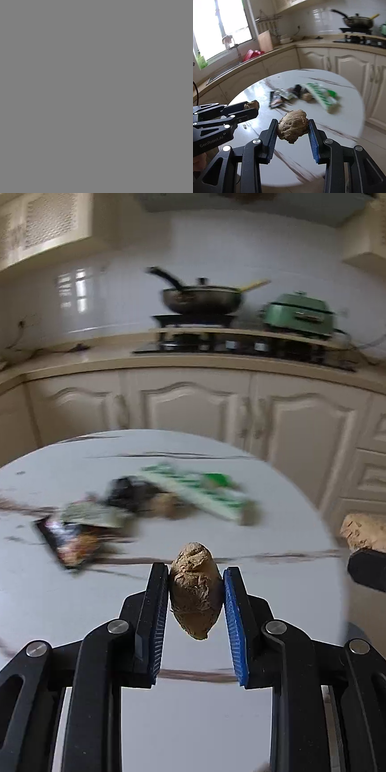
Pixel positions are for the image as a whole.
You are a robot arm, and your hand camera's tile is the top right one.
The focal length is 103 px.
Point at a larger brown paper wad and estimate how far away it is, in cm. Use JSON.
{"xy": [293, 125], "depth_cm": 10.6}
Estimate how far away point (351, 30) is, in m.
0.596
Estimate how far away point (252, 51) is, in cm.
98.0
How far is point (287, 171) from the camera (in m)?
0.163
